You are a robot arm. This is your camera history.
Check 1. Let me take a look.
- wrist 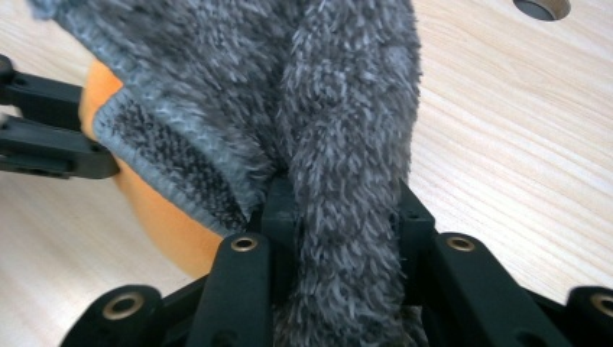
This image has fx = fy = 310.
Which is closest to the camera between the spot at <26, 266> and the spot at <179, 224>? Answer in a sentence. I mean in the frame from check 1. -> The spot at <179, 224> is closest.
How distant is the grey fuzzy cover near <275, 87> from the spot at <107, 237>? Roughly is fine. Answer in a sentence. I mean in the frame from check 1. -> That's roughly 158 millimetres.
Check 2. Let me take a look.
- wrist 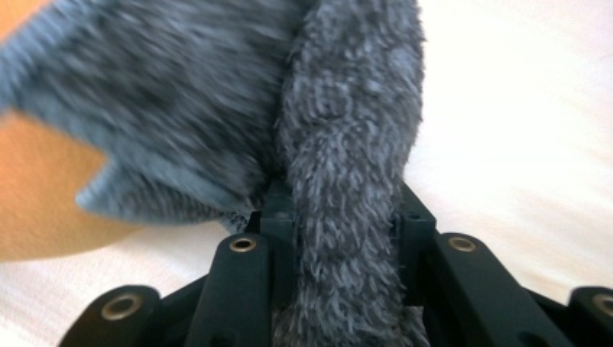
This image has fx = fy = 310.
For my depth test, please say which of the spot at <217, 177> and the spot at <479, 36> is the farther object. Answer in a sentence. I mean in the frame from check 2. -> I'd go with the spot at <479, 36>.
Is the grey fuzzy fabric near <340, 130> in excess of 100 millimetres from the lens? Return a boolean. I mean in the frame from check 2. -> false
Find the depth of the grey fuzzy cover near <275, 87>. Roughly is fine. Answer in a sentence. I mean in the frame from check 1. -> I'd estimate 93 millimetres.
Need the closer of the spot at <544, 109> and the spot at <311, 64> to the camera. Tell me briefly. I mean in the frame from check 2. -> Closer: the spot at <311, 64>
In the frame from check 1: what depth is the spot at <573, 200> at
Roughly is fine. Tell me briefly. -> Around 204 millimetres.
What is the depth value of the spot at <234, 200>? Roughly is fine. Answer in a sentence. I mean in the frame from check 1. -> I'd estimate 97 millimetres.
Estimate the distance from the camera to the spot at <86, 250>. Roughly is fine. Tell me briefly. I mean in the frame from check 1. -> 184 millimetres, roughly.
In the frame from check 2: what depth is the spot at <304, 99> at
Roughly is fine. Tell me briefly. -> Roughly 81 millimetres from the viewpoint.
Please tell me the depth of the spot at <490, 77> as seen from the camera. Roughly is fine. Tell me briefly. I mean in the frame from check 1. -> 241 millimetres or so.
